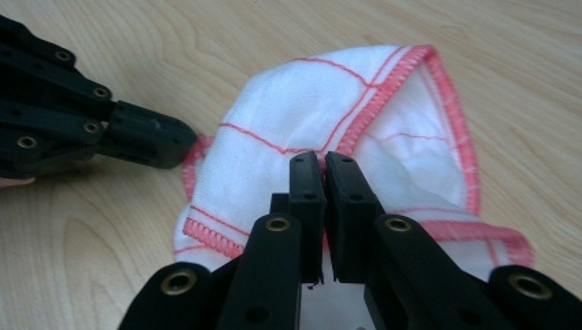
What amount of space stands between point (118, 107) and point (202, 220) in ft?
0.25

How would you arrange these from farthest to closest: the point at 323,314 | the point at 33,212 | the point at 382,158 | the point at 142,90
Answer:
the point at 142,90
the point at 33,212
the point at 382,158
the point at 323,314

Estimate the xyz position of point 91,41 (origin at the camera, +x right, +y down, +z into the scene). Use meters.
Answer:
(-0.157, -0.097, 0.234)

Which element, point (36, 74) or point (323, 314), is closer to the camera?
point (323, 314)

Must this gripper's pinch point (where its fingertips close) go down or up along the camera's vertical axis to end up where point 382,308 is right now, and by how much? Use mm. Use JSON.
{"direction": "down", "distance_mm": 26}

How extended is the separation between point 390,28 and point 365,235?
209 mm

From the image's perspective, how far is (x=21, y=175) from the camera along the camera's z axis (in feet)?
0.39

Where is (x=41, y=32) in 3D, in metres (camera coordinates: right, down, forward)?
(-0.203, -0.108, 0.243)

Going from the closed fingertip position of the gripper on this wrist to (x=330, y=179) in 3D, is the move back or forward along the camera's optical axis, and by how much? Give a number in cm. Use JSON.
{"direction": "back", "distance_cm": 2.0}

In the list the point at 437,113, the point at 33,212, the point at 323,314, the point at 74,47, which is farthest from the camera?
the point at 74,47

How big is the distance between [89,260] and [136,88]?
11.7 centimetres

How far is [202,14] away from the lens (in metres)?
0.25

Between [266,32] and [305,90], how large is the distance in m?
0.13

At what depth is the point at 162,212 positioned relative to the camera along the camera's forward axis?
153mm

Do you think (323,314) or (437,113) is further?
(437,113)

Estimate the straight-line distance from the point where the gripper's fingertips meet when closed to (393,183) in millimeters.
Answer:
29

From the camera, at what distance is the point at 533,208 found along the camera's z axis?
148 mm

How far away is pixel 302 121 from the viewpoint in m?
0.12

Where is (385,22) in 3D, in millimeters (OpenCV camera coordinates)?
(75, -113, 236)

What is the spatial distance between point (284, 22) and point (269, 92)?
0.14 meters

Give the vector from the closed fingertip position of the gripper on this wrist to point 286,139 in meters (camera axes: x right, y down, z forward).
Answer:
(-0.010, -0.016, 0.003)

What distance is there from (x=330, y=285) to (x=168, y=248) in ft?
0.29

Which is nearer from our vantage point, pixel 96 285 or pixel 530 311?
pixel 530 311

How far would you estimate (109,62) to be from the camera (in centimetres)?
21.9

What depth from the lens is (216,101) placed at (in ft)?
0.64

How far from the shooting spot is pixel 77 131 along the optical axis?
12.0cm

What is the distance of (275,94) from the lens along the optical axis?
0.13 m
